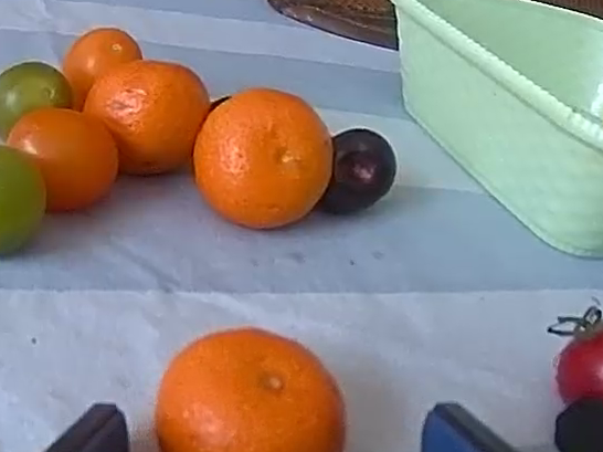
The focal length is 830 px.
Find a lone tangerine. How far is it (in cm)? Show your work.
Position in the image: (251, 422)
Edge pixels: (152, 423), (345, 423)
Size in the image = 345 - 152 = 193 px
Physical size ≈ 3.7 cm
Depth = focal length × physical size / size in the image = 830 × 3.7 / 193 = 15.9 cm
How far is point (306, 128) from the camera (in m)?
0.240
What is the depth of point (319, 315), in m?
0.221
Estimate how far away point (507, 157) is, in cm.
29.6
